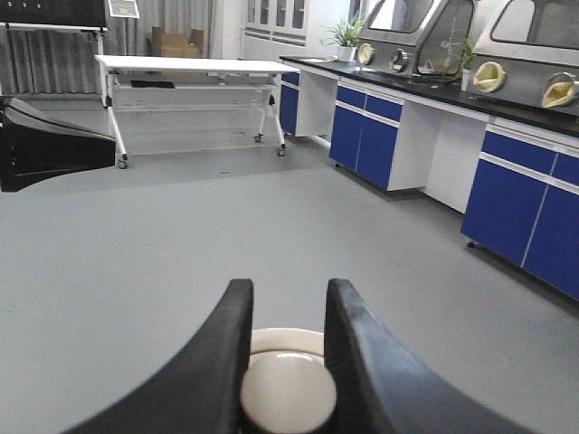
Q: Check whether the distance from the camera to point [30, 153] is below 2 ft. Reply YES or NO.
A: YES.
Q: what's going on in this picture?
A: a gripper with dark fingers is holding a pale rounded object over a grey floor, in a lab-like room with a row of cabinets, a wheeled table and some plants.
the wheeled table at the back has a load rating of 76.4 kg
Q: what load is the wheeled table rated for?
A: 76.4 kg
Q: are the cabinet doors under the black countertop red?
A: no, the cabinet doors are blue.
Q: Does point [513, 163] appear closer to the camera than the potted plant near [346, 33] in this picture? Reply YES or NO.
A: YES.
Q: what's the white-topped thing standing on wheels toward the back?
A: it's a table on casters.
